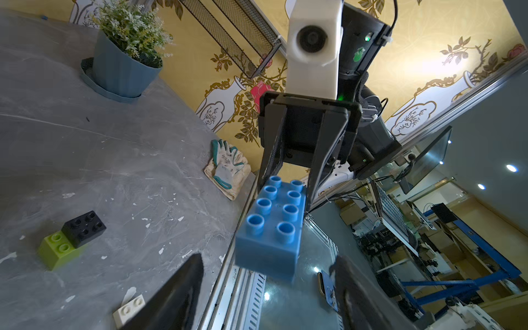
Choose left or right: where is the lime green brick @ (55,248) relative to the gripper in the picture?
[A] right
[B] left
[B]
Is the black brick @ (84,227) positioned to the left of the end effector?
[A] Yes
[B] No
[A]
